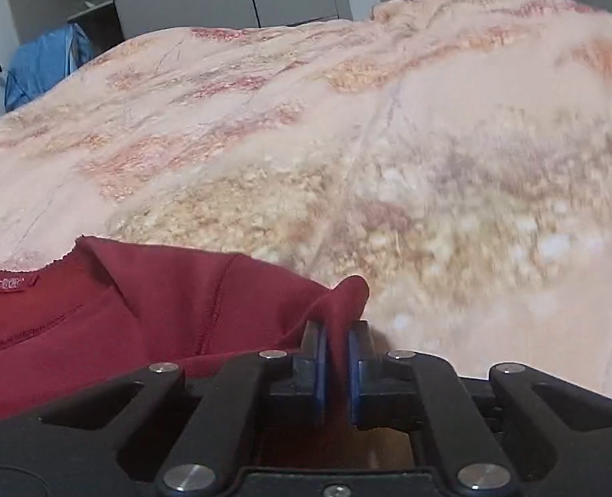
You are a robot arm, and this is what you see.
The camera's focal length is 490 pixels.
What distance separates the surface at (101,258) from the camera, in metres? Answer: Estimated at 0.24m.
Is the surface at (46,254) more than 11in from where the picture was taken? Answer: yes
